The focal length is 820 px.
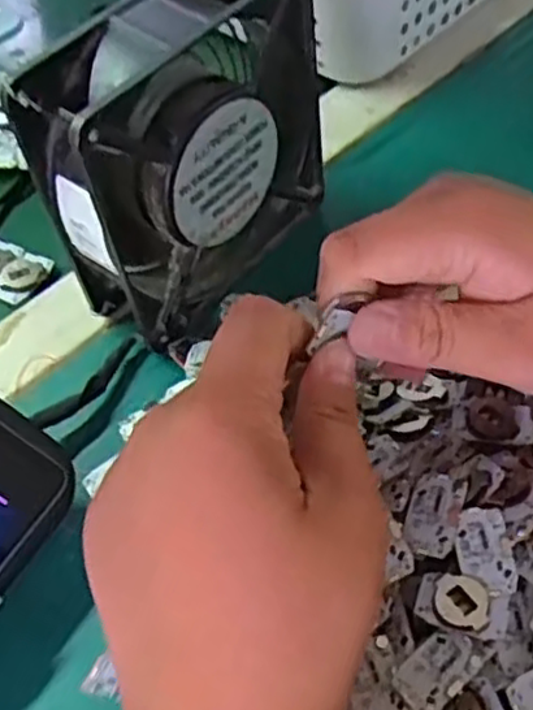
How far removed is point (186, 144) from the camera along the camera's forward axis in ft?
1.052

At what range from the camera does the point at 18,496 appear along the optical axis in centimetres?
29.5

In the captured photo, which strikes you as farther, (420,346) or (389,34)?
(389,34)

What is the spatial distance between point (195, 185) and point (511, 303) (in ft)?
0.480

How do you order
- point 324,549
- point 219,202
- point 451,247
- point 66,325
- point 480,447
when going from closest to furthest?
point 324,549, point 451,247, point 480,447, point 219,202, point 66,325

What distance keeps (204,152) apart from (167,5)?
0.169ft

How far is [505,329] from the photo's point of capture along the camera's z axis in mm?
233

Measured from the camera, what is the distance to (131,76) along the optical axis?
0.972 ft

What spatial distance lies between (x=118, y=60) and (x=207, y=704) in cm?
21.8

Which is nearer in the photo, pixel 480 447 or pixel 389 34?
pixel 480 447

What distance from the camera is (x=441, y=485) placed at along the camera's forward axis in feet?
0.908

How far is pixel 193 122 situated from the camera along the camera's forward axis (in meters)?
0.319

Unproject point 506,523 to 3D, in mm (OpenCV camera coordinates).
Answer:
(81, 57, 269)

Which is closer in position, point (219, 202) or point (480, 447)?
point (480, 447)

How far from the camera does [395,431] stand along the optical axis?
0.292m

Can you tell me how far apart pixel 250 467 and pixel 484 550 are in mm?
114

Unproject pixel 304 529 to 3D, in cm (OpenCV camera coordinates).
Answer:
(0.9, 4.1, 18.9)

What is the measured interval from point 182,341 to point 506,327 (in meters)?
0.170

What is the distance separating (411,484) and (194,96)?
0.554 feet

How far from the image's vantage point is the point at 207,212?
344 millimetres

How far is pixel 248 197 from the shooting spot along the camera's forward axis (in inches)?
14.22

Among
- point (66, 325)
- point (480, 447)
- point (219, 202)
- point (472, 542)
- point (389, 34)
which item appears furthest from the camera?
point (389, 34)

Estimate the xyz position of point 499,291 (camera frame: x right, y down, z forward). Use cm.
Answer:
(6.8, -1.8, 23.6)
